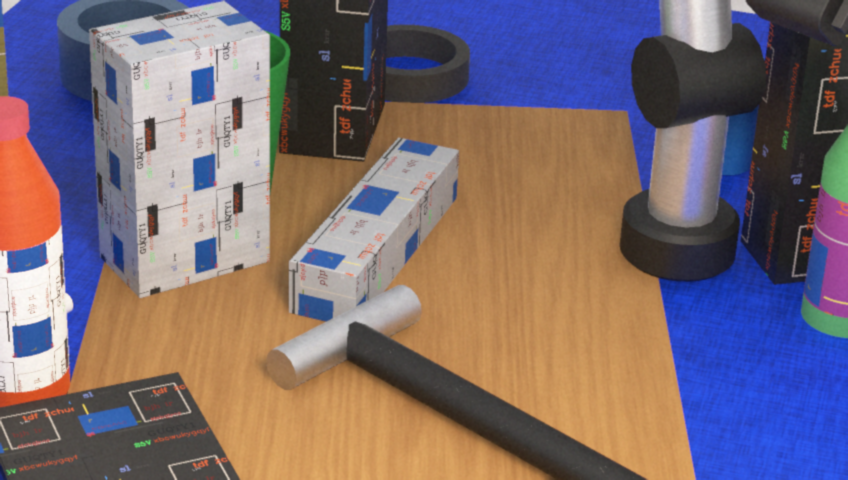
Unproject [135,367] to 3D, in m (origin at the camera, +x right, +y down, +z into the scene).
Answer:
(-0.178, 0.079, 1.241)

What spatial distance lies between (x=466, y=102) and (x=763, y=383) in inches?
16.69

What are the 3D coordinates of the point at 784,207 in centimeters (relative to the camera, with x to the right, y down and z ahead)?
(23.8, -2.1, 133.2)

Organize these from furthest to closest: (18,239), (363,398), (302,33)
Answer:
(302,33) → (363,398) → (18,239)

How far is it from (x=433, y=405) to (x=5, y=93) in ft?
1.21

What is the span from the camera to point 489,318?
1306 millimetres

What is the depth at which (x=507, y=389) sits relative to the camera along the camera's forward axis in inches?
48.67

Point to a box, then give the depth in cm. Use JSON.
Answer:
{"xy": [181, 146], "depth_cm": 127.4}

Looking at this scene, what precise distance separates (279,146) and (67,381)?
0.34 m

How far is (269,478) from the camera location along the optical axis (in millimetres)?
1148

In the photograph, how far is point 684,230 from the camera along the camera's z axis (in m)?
1.35

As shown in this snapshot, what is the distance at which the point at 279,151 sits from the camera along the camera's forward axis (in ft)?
4.90

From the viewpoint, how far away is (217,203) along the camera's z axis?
1311 millimetres

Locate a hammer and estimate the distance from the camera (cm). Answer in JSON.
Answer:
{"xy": [433, 385], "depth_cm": 119.9}

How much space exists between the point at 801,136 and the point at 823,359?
14.5cm

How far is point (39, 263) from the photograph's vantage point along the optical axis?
115.2 cm

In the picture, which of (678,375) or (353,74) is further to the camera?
(353,74)

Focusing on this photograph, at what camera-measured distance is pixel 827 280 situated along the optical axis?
50.95 inches

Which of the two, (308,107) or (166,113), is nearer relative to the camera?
(166,113)
